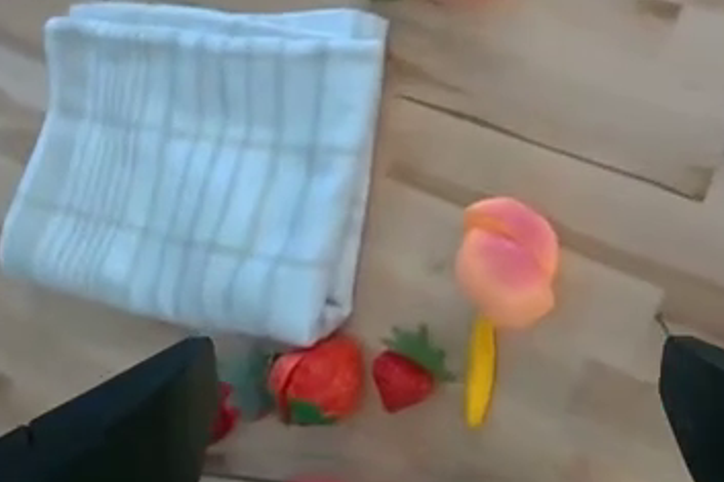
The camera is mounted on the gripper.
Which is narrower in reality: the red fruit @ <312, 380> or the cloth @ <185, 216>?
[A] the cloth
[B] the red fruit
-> B
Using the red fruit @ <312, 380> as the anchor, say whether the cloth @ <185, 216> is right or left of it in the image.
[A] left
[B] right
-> A
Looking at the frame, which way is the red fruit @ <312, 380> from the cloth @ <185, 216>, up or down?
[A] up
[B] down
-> B
